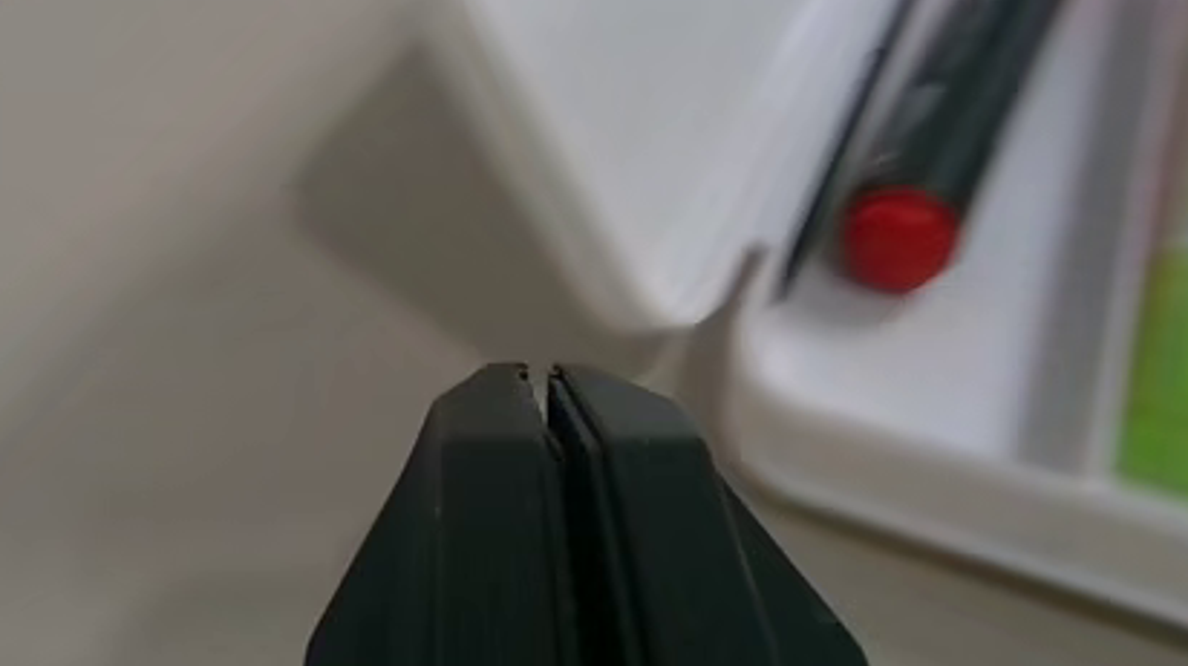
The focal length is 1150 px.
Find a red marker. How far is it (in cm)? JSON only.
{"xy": [941, 134], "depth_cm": 19.0}
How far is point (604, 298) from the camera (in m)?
0.17
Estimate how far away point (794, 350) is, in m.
0.19
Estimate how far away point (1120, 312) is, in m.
0.18
